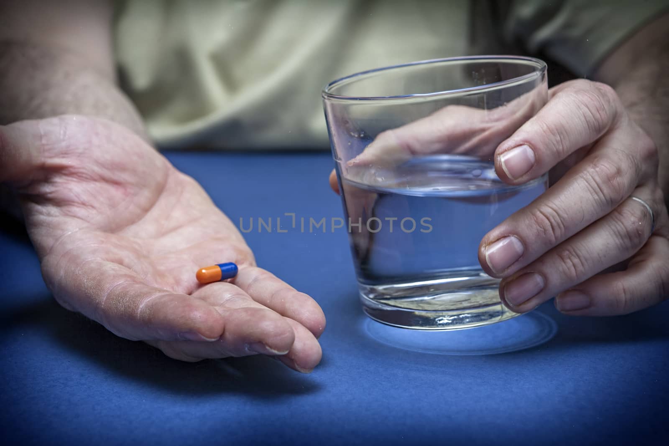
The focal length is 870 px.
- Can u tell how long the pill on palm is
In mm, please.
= 16
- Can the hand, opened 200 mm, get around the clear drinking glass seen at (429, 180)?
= Yep
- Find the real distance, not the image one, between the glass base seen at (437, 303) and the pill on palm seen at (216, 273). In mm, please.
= 85
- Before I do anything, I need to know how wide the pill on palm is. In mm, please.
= 6
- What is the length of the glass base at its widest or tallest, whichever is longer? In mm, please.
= 59
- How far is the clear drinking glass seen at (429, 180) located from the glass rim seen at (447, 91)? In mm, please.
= 43
